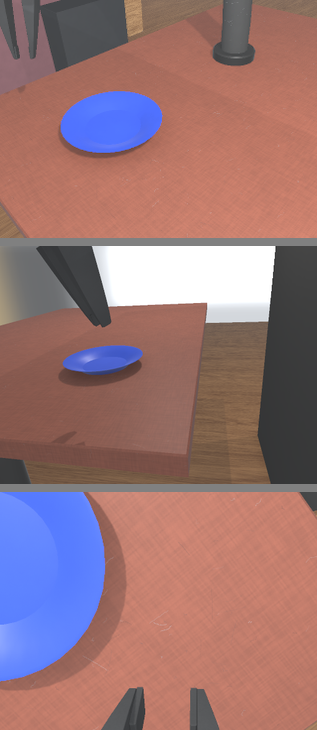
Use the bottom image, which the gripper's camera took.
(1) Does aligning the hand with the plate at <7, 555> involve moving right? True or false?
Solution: False
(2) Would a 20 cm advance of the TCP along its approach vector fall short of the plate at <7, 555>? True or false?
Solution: False
